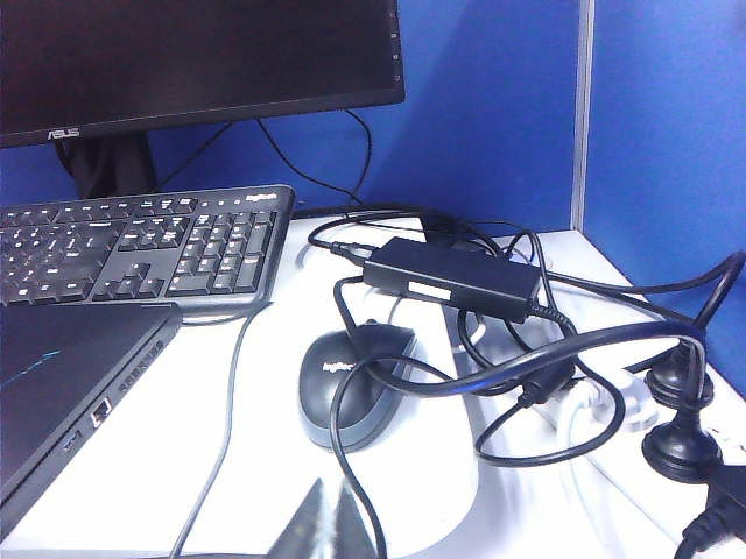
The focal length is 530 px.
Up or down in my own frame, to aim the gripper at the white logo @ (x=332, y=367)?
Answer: down
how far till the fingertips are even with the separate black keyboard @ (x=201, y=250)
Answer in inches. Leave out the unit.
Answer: 13.4
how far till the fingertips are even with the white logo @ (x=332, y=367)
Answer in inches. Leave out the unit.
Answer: 5.9
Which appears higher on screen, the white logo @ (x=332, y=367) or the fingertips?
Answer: the white logo @ (x=332, y=367)
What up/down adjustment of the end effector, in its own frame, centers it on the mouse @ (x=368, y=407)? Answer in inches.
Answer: down 4.4
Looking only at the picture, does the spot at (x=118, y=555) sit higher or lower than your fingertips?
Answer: lower
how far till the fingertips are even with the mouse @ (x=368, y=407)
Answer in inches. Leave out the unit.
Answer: 5.1
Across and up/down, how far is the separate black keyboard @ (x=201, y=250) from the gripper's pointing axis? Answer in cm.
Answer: left 15.3 and down 14.0
